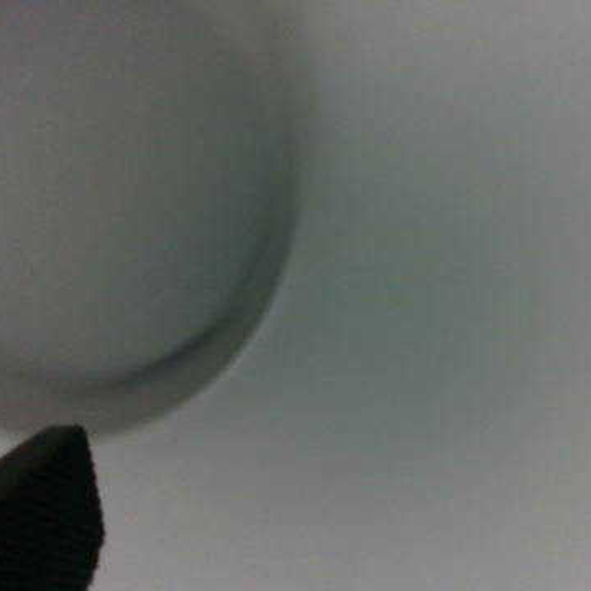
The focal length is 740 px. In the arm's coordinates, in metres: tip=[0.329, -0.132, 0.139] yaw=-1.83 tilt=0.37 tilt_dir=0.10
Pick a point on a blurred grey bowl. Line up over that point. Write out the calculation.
Blurred grey bowl: at (51, 214)
Going straight down, the gripper lands at: (434, 383)
Gap right in the picture: about -0.153 m
Gap up in the picture: about 0.065 m
Picture right, in the arm's axes = (cos(yaw), sin(yaw)) = (cos(-1.83), sin(-1.83)) = (-0.256, -0.967)
Picture up, in the arm's axes = (-sin(yaw), cos(yaw)) = (0.967, -0.256)
Move = gap right * picture right + gap up * picture up = -0.153 * (-0.256, -0.967) + 0.065 * (0.967, -0.256) = (0.102, 0.131) m
Goal = tip + move = (0.329, -0.132) + (0.102, 0.131) = (0.431, -0.001) m
Distance to move = sqrt(0.102^2 + 0.131^2) = 0.166 m
Lined up to begin with (within 0.02 m)? 0.166 >= 0.02, so no
